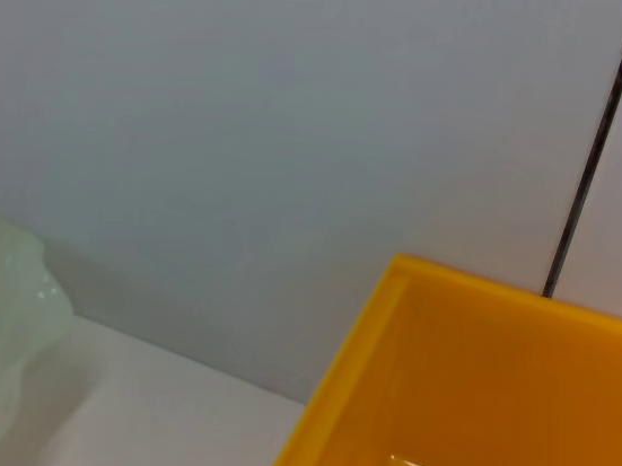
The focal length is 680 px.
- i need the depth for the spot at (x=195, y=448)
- 0.356m
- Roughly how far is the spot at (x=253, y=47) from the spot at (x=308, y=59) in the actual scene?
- 0.024m
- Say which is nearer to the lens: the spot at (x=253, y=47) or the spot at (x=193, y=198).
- the spot at (x=253, y=47)
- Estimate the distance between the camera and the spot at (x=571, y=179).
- 0.269m
